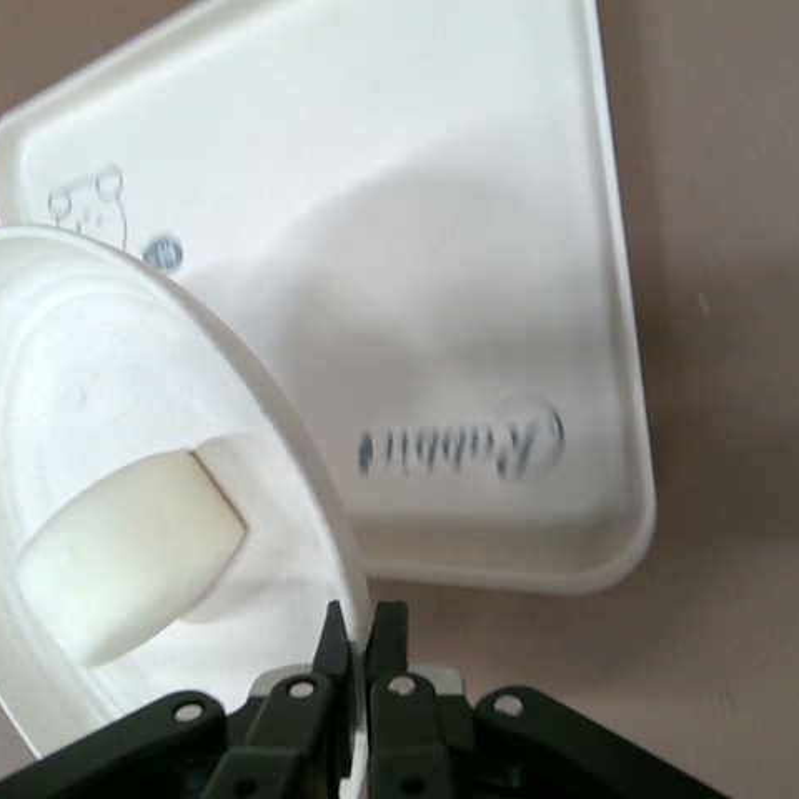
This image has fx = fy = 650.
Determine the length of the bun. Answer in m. 0.065 metres.
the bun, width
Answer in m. 0.046 metres.
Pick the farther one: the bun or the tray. The tray.
